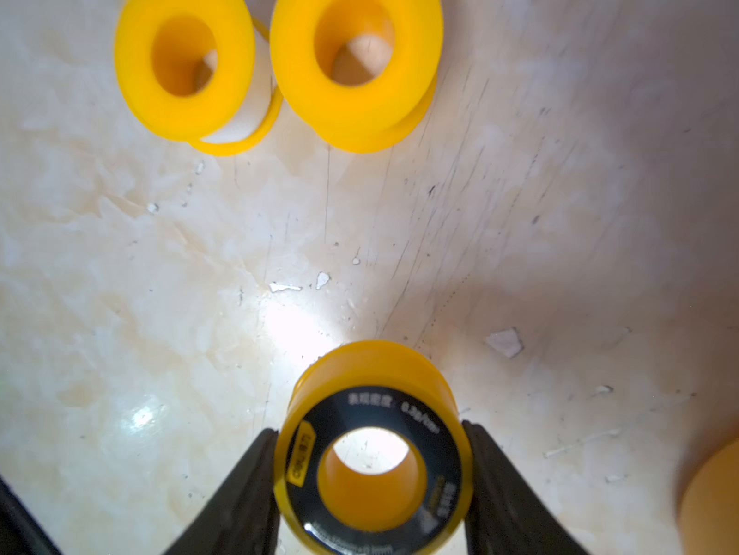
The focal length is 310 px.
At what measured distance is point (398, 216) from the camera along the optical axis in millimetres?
127

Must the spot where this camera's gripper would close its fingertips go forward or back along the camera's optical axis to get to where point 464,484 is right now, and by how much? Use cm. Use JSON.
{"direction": "back", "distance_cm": 2.2}

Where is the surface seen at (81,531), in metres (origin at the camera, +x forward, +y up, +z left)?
(0.176, -0.132, 0.160)

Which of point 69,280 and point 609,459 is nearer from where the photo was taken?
point 609,459

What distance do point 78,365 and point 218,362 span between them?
0.081m

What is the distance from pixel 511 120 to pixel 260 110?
0.098m

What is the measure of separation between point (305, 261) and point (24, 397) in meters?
0.178

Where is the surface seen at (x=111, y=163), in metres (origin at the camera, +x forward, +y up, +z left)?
(0.146, 0.050, 0.122)

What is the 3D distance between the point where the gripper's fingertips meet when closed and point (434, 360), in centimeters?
4.8

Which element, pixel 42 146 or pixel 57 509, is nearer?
pixel 42 146

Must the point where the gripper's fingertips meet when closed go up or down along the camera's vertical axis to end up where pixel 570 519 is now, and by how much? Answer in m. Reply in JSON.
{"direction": "down", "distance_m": 0.046}

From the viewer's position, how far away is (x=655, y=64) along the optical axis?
107mm

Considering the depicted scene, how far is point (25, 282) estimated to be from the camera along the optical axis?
162mm

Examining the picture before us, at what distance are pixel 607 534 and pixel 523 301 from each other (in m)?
0.098

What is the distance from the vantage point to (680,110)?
0.354 ft

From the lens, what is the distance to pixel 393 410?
0.257ft

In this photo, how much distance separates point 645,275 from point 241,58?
0.164 metres

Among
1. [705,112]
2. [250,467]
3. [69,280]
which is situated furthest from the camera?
[69,280]

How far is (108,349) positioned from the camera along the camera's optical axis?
0.521 feet

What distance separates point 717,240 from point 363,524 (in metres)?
0.150

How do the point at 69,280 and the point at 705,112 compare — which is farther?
the point at 69,280

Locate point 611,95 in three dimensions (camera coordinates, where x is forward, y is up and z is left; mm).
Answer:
(111, 61, -88)

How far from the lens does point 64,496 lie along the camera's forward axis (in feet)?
0.574

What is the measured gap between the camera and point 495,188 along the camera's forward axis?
0.121 metres

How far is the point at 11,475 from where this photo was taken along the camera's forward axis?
17.9 cm

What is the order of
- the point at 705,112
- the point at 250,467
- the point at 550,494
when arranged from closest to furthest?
the point at 250,467 → the point at 705,112 → the point at 550,494

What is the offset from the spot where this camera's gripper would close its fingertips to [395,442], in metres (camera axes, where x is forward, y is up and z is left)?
(0.043, -0.020, -0.010)
